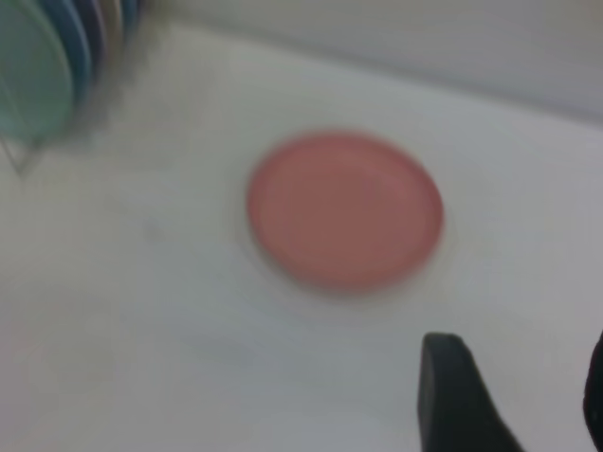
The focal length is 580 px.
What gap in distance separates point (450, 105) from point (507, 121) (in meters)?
0.071

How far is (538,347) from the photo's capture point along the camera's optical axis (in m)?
0.520

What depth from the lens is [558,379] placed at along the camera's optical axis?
0.501 metres

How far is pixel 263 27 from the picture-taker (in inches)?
31.01

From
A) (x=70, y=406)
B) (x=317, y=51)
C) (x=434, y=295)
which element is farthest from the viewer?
(x=317, y=51)

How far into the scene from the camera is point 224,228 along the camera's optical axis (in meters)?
0.584

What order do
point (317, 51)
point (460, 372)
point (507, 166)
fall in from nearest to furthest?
point (460, 372) < point (507, 166) < point (317, 51)

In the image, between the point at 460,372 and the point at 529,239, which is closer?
the point at 460,372

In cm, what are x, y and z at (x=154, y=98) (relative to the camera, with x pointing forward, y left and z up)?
(70.6, 18.0, 15.6)

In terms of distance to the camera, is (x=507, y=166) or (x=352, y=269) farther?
(x=507, y=166)

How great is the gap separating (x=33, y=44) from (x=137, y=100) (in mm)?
161

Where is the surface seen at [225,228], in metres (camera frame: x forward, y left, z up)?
(0.584, 0.078, -0.003)

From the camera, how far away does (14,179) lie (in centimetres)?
60.9

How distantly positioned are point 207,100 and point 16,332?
0.346 m

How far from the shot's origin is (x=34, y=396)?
0.468 meters

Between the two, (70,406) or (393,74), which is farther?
(393,74)

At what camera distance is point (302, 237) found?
57.9 centimetres

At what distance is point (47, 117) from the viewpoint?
1.984ft

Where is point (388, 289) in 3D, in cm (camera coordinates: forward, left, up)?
(55.0, -8.3, -6.1)

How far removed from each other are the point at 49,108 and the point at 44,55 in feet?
0.195

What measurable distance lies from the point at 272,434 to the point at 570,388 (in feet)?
0.840

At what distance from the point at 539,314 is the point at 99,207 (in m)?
0.442

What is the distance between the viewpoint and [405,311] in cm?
53.6
